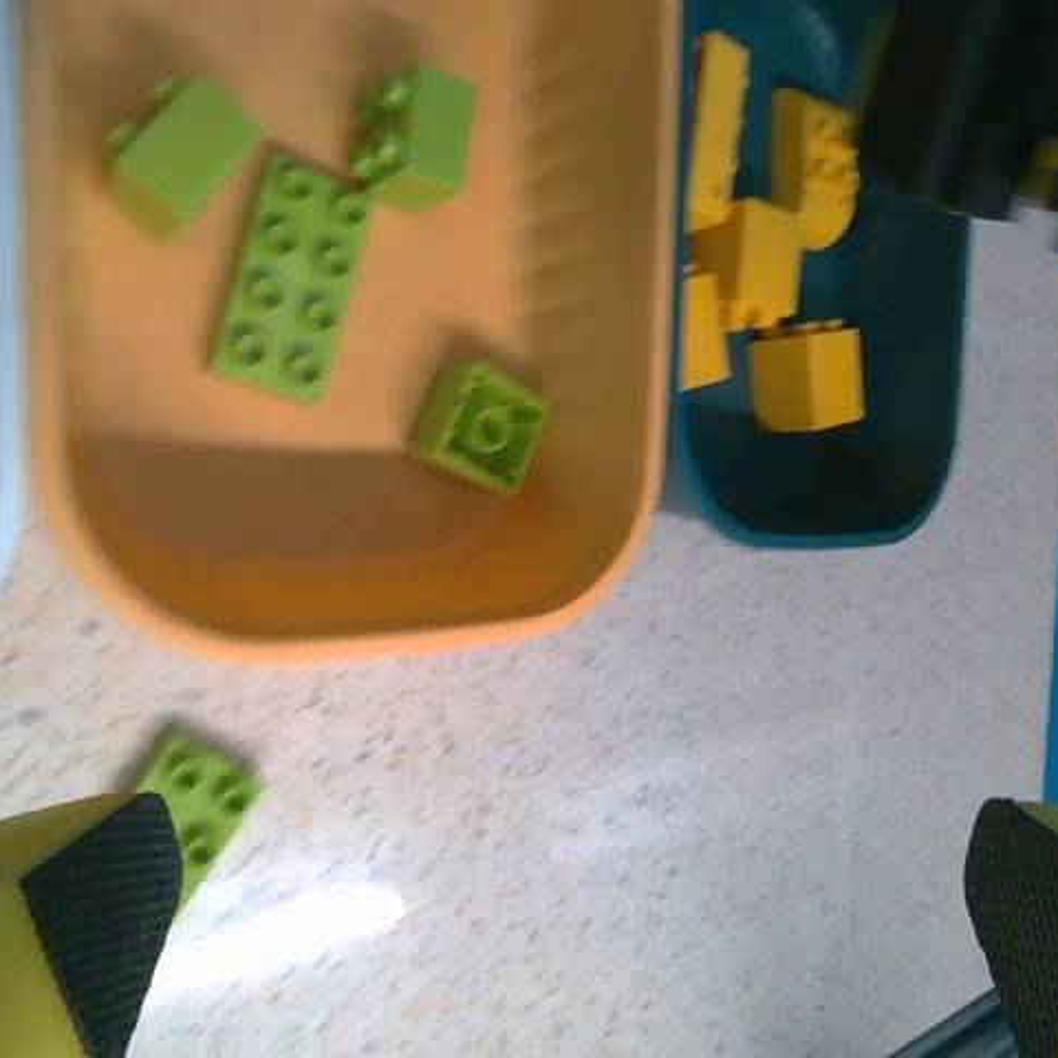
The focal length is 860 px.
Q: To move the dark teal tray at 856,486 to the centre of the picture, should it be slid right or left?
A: left
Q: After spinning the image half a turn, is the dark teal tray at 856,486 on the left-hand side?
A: yes
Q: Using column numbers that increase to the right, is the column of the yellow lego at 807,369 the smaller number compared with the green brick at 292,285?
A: no
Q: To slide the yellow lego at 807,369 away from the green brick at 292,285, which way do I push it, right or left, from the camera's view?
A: right
